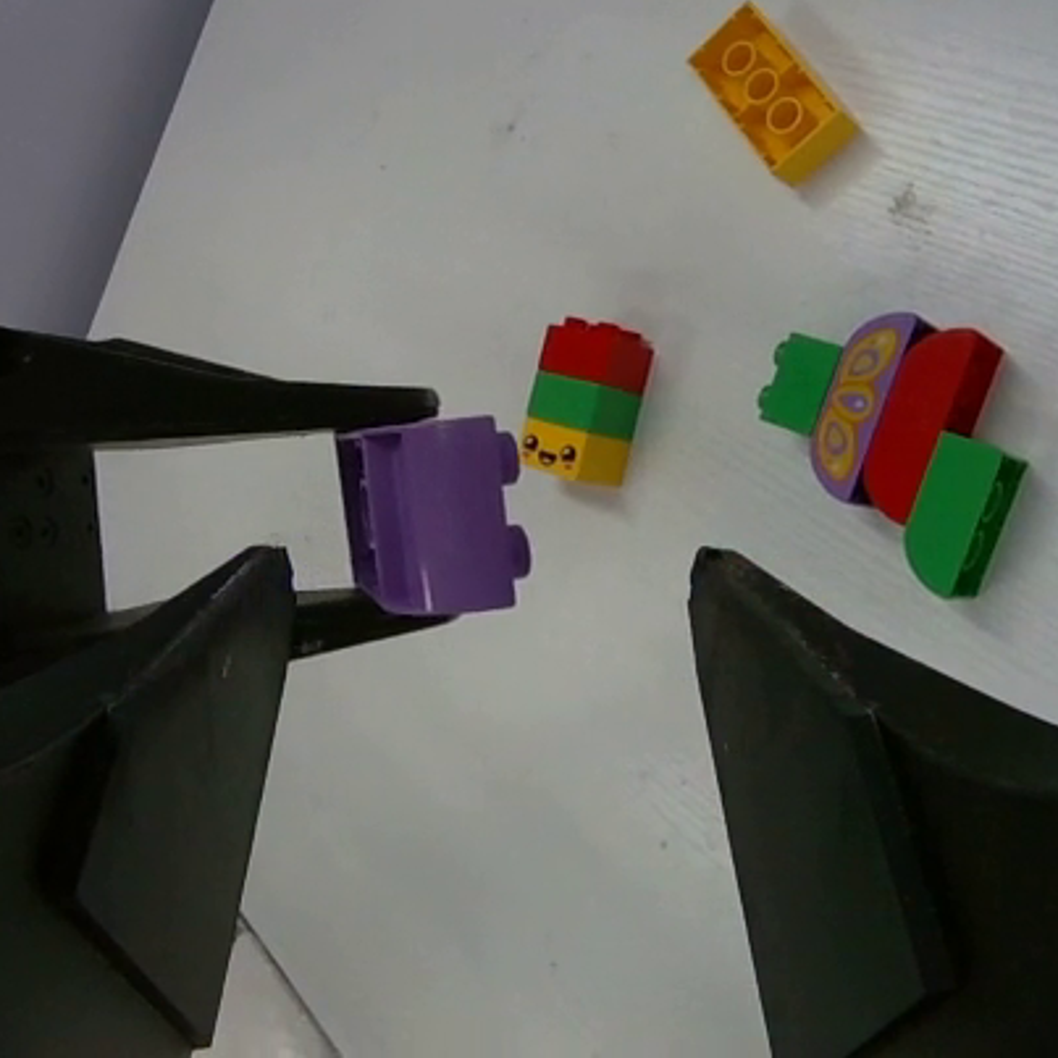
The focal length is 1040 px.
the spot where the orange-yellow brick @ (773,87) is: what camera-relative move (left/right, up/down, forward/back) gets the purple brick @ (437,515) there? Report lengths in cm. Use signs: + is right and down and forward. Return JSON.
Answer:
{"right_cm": 11.4, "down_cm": -13.9, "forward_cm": 21.2}
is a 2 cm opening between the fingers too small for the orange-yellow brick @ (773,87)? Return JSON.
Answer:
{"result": true}
